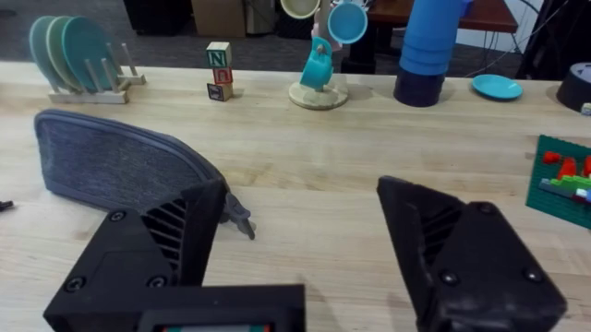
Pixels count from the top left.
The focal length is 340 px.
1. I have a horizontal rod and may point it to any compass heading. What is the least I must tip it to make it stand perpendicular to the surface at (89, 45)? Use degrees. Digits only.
9
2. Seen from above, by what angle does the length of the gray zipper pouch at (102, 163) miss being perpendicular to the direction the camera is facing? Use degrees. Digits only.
17
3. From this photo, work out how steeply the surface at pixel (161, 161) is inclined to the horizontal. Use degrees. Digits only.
59
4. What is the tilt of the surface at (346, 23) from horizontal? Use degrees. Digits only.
86
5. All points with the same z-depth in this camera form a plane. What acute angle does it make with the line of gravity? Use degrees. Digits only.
41
